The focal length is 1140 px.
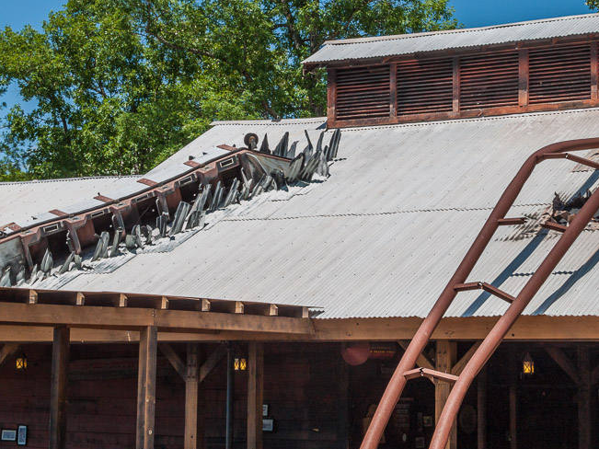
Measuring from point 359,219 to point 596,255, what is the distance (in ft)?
13.2

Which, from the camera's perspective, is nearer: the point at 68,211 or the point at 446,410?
the point at 446,410

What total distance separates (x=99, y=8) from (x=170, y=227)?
73.6ft

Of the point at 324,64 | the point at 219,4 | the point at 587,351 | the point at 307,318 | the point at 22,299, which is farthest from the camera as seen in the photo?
the point at 219,4

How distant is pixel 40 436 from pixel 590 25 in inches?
437

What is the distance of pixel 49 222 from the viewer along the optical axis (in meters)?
16.8

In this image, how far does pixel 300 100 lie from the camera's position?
3441 cm

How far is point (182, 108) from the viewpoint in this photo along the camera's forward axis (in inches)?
1374

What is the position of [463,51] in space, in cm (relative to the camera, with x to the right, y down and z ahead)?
(282, -299, 1948)

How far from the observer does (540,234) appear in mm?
13821

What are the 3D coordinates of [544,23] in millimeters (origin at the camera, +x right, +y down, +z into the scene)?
(4228, -3473, 19436)

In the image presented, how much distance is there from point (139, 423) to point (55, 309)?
63.8 inches

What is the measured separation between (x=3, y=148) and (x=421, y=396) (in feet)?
126

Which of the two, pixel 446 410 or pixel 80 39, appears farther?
pixel 80 39

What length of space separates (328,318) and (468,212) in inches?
131

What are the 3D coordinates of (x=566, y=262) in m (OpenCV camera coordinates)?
(3.02, 0.43, 12.82)

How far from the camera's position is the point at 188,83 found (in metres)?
36.9

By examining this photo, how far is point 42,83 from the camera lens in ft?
128

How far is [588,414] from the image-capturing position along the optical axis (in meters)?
15.3

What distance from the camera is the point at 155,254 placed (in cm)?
1647

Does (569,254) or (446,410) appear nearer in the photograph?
(446,410)

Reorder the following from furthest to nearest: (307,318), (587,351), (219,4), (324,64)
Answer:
(219,4), (324,64), (587,351), (307,318)

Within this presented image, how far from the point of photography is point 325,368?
51.0 ft
